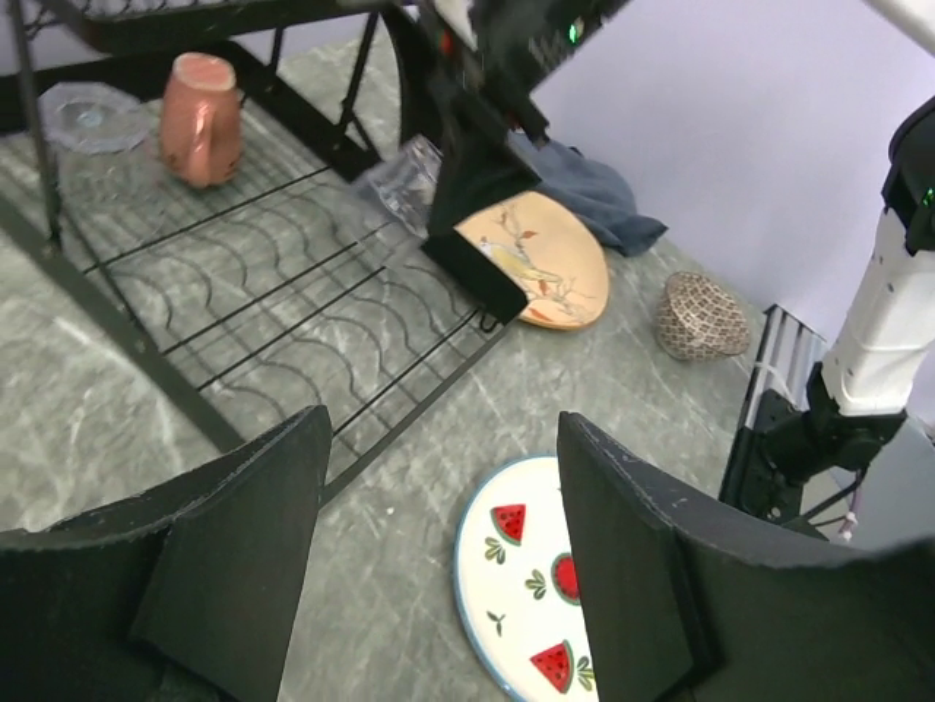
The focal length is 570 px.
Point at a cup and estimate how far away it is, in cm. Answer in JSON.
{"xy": [199, 125], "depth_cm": 45.7}
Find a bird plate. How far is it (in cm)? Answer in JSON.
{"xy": [536, 242], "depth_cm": 67.2}
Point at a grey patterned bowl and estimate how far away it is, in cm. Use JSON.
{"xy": [703, 325], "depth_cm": 63.3}
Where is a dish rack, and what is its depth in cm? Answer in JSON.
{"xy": [254, 306], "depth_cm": 49.0}
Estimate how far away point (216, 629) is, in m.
0.085
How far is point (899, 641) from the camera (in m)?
0.037
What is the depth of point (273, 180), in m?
0.578
